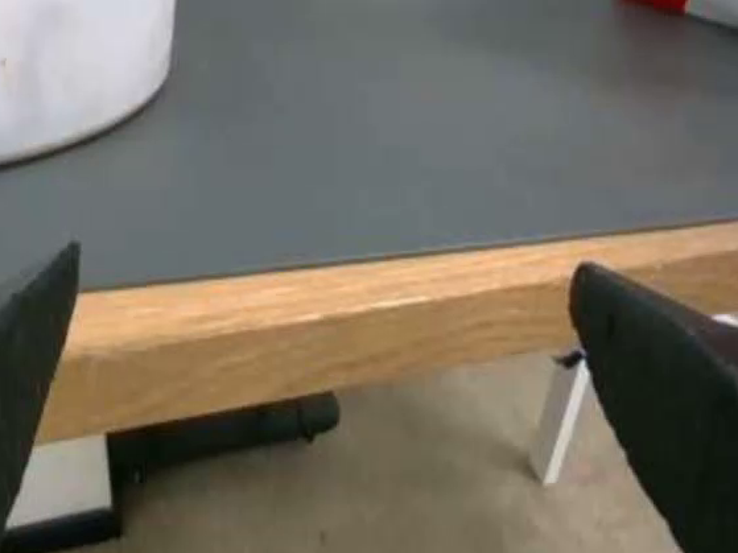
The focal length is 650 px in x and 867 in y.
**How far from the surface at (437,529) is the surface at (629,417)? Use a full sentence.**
The actual distance between the surface at (629,417) and the surface at (437,529) is close to 109.5 centimetres.

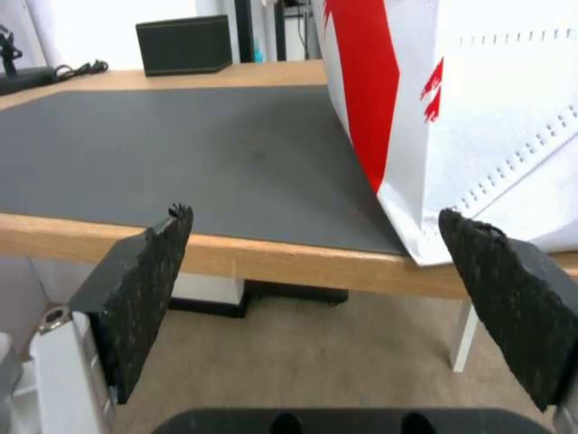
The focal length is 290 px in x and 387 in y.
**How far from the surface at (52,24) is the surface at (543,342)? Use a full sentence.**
The actual distance between the surface at (543,342) and the surface at (52,24) is close to 122.3 centimetres.

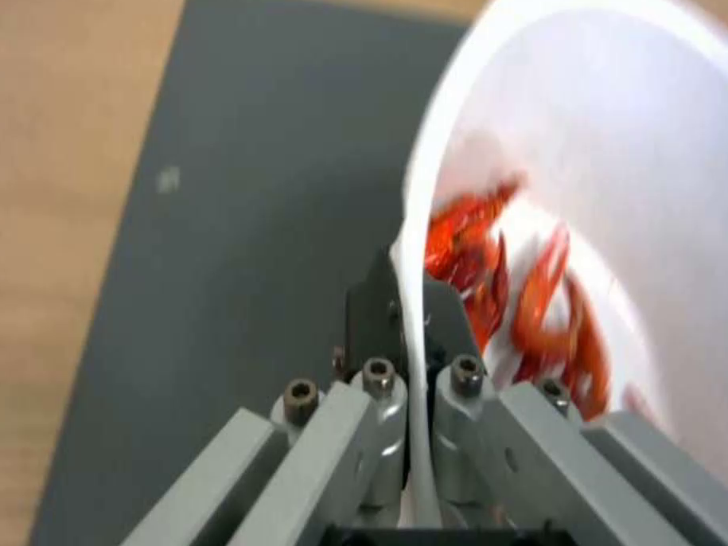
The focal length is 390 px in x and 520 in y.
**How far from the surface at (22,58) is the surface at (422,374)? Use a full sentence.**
The actual distance between the surface at (422,374) and the surface at (22,58) is close to 30.4 centimetres.

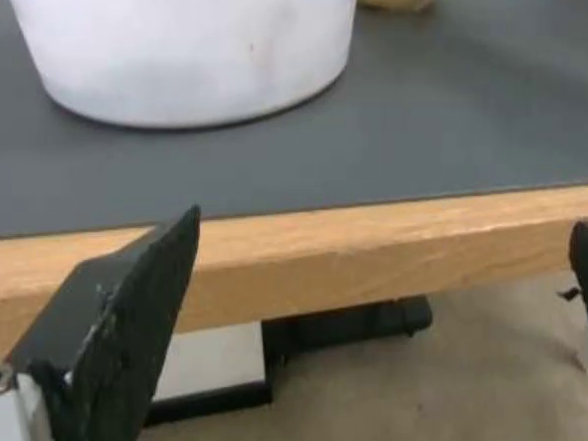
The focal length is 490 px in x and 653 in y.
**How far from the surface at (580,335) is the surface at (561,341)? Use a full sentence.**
The actual distance between the surface at (561,341) and the surface at (580,335) is close to 6.1 centimetres.

